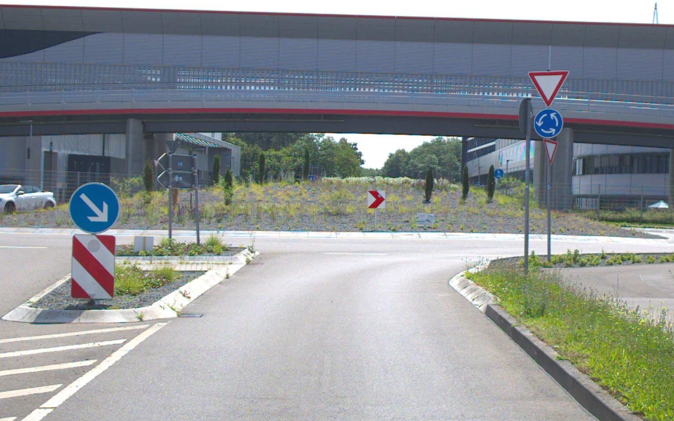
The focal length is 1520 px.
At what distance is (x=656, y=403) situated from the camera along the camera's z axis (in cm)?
966

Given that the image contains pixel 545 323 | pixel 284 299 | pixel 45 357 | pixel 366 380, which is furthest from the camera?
pixel 284 299

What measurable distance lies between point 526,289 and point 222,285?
17.3 feet

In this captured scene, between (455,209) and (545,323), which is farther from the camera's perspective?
(455,209)

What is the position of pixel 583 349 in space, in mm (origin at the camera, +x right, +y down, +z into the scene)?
(2126, 1191, 13074)

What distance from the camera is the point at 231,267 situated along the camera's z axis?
2819 centimetres

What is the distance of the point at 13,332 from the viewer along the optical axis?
15966 millimetres

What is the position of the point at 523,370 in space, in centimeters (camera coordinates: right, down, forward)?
(162, 137, 1315)

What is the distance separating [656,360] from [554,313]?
5.06 meters

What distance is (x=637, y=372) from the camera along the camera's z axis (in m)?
11.1

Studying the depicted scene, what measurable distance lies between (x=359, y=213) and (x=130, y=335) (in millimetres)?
31414

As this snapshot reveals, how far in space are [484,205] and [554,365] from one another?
37.4 meters

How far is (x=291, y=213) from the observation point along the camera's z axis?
4673 cm

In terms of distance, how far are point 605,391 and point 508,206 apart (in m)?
40.7

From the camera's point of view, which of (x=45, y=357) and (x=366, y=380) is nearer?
(x=366, y=380)

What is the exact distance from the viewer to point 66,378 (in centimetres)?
1213

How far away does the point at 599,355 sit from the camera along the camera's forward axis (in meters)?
12.7

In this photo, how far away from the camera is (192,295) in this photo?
1999cm

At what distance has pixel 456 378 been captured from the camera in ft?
41.1

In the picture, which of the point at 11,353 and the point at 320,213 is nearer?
the point at 11,353

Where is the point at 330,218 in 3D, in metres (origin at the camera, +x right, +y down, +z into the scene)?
(-0.20, 0.23, 45.45)

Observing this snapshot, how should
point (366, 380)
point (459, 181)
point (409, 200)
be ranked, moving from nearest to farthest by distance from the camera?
point (366, 380) < point (409, 200) < point (459, 181)

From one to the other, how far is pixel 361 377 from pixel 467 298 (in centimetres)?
891
